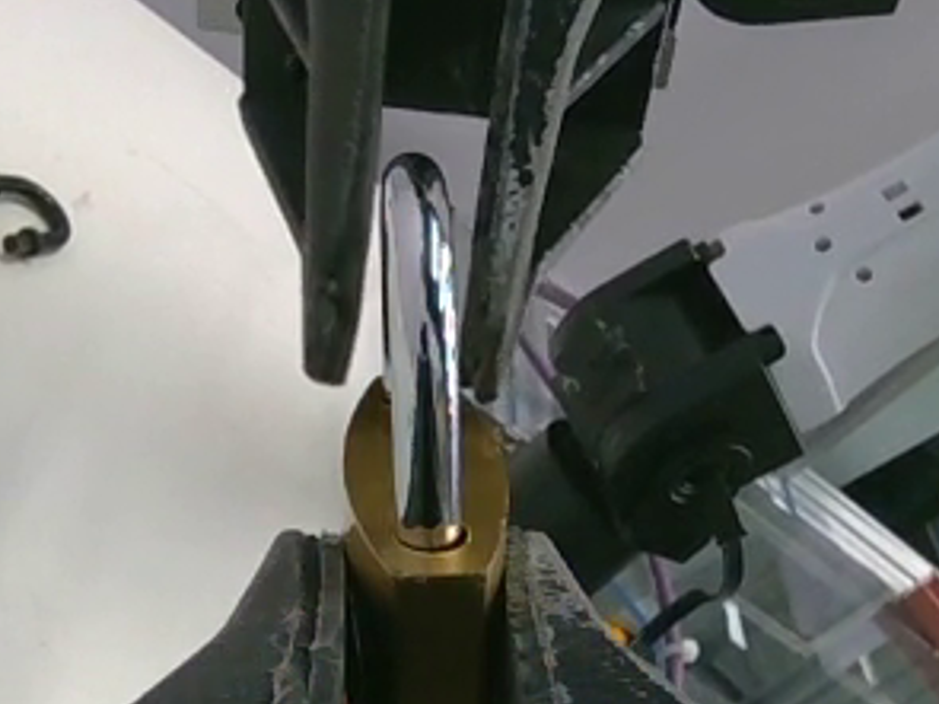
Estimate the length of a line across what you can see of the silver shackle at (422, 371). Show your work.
True span ≈ 3.8 cm
Opposite edges: (415, 154), (429, 549)
Span in pixels = sqrt((429 - 415)^2 + (549 - 154)^2) = 395 px
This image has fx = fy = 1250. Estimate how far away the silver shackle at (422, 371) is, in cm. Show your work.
Distance = focal length * true span / span in pixels = 1250 * 3.8 / 395 = 12.0 cm
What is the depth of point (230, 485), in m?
0.431
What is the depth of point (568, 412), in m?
0.454
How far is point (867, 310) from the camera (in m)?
0.411
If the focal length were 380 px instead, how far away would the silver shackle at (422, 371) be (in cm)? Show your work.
Distance = focal length * true span / span in pixels = 380 * 3.8 / 395 = 3.7 cm
